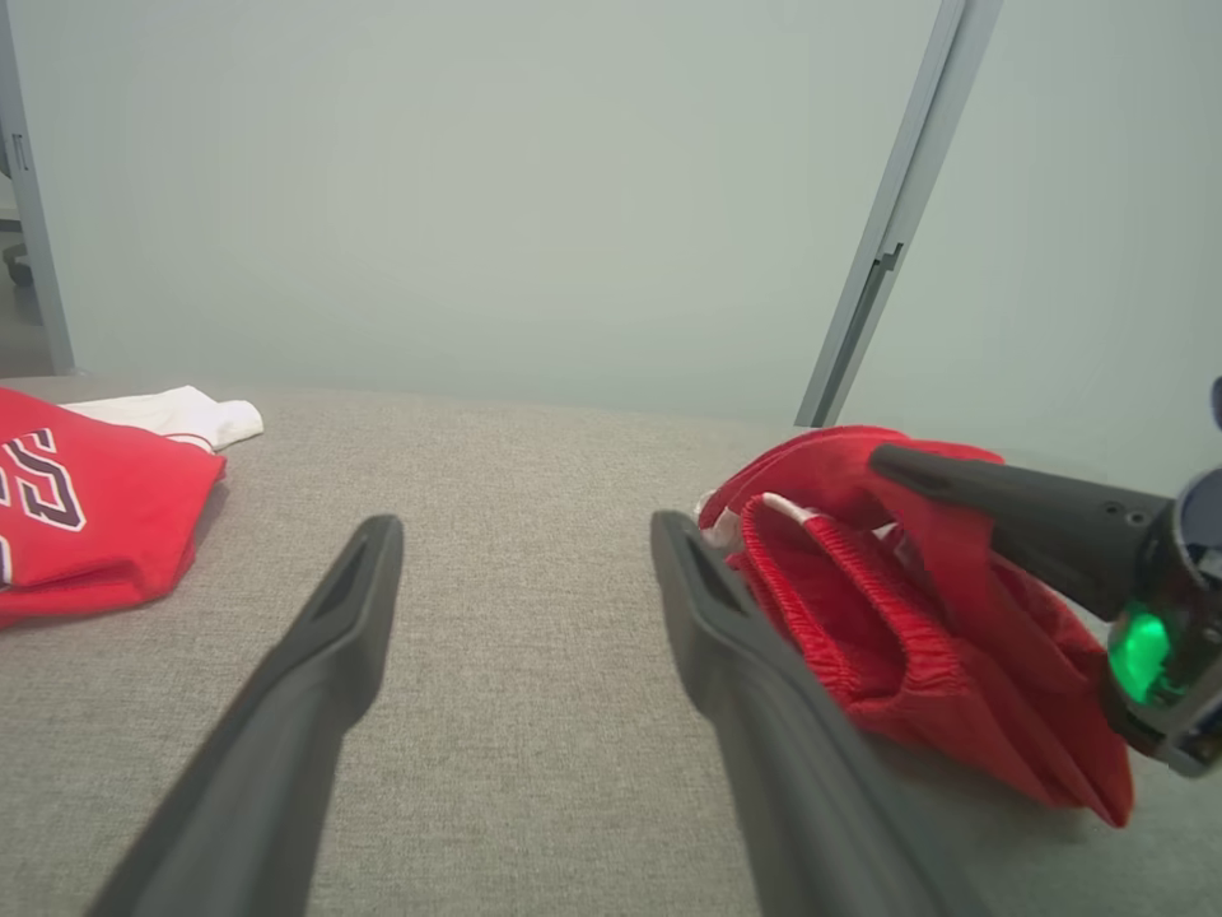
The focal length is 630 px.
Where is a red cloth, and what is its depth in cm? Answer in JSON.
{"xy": [959, 664], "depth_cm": 19.8}
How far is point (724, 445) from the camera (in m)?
0.475
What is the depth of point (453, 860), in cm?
19.4
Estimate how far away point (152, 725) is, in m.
0.215
